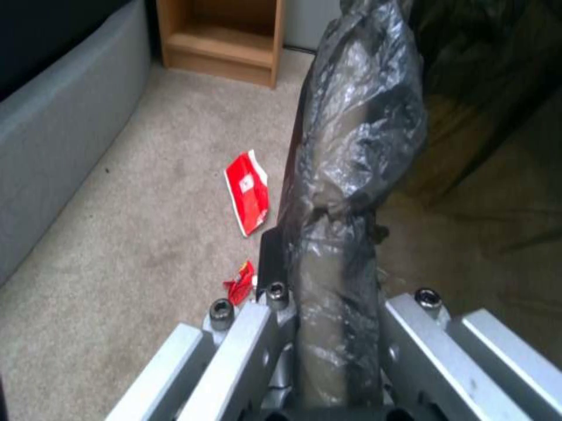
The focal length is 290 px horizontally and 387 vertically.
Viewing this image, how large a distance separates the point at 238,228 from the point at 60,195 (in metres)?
0.345

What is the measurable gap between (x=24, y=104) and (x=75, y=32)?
0.180 meters

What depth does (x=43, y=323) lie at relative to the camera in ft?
1.415

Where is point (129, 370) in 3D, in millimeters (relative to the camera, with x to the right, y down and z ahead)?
(-229, 179, 427)

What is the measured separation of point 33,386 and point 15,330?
80 millimetres

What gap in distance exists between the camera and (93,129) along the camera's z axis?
0.612m

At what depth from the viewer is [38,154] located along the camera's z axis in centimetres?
48.2

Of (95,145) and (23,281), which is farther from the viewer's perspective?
(95,145)

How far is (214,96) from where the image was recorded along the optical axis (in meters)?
0.887

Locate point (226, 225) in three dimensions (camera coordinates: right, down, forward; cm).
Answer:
(-11.4, 2.1, 60.7)

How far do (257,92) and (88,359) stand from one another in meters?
0.731

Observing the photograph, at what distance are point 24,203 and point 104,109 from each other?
0.243 m

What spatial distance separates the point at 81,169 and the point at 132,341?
0.322 metres

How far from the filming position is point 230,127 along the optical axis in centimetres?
81.0

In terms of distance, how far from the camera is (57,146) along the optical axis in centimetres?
52.0

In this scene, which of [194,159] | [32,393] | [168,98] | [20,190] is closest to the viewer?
[32,393]

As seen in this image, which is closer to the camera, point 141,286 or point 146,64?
point 141,286

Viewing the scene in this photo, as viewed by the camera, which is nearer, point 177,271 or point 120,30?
point 177,271

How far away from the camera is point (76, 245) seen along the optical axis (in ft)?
1.691

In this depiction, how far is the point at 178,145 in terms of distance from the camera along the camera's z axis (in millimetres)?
728

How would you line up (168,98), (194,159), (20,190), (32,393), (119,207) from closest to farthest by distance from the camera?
1. (32,393)
2. (20,190)
3. (119,207)
4. (194,159)
5. (168,98)

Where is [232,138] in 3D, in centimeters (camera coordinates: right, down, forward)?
(-13.2, -15.2, 77.9)

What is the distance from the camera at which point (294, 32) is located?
116.4 centimetres
